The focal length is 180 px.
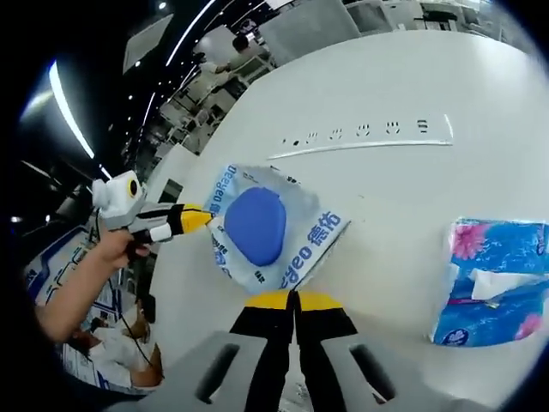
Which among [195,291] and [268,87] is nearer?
[195,291]

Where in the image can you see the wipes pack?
(257, 225)

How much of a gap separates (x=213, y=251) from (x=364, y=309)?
0.271m

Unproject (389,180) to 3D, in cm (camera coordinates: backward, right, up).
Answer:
(-17.8, 10.7, 3.1)

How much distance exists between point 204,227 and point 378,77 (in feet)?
1.583

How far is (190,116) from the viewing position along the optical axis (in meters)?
4.185

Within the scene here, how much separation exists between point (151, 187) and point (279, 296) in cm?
214.5

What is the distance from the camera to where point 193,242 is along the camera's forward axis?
0.369 m

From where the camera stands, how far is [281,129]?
1.150 feet

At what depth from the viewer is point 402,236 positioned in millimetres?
147

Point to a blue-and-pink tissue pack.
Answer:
(493, 279)

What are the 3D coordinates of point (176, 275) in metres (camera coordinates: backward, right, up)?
(-0.365, -0.288, -0.165)

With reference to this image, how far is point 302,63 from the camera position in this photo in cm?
53.7

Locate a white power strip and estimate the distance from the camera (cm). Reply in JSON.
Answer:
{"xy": [360, 142], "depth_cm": 22.2}

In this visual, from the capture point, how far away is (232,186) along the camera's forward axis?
10.33 inches

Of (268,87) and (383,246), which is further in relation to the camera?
(268,87)

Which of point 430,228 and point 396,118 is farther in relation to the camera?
point 396,118

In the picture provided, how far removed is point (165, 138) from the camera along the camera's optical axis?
13.839 ft

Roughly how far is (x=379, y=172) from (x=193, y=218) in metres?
0.253

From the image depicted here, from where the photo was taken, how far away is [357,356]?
4.9 cm
